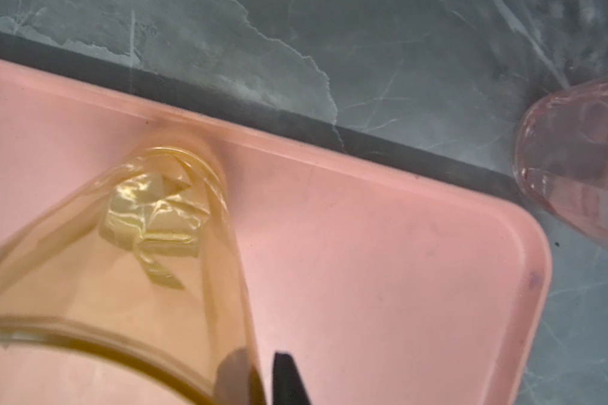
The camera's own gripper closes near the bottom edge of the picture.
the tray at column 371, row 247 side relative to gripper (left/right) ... right
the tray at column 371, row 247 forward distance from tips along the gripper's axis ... 0.105 m
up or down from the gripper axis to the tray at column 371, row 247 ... down
